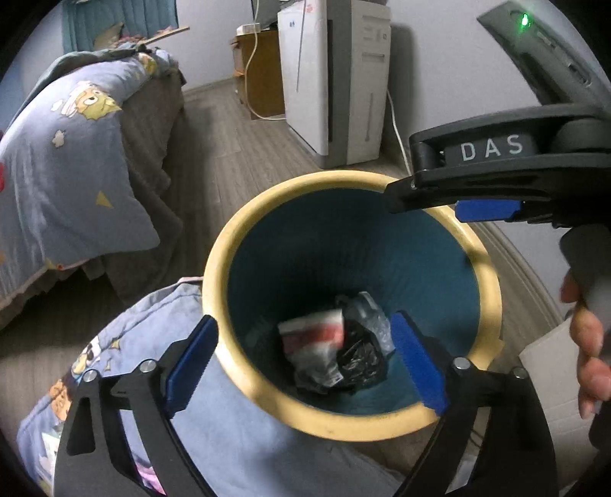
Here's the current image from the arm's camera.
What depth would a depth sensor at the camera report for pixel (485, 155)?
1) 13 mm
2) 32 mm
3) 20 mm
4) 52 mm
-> 4
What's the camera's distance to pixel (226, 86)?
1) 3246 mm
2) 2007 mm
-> 2
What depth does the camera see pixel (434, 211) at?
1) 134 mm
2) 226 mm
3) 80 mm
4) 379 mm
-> 2
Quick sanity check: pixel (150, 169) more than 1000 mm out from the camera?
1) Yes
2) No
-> 2
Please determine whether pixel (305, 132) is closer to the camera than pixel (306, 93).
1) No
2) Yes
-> 1
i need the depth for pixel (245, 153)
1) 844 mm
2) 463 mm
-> 1
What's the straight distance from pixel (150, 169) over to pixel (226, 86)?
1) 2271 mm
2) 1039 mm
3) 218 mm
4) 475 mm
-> 1
